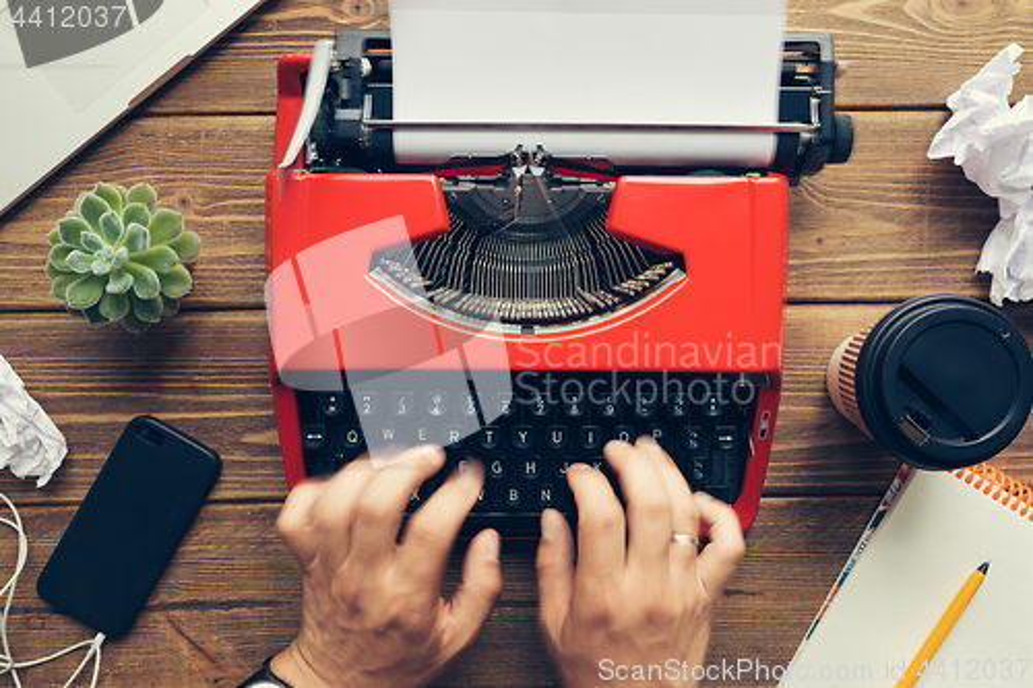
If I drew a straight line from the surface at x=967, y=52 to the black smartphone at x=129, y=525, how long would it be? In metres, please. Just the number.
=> 0.654
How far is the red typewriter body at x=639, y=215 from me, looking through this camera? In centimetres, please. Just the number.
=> 43.3
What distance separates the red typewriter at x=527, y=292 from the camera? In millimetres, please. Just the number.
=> 473
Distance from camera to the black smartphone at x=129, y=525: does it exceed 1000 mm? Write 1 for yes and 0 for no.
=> 0
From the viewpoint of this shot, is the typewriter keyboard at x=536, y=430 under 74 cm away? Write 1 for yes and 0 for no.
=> 1
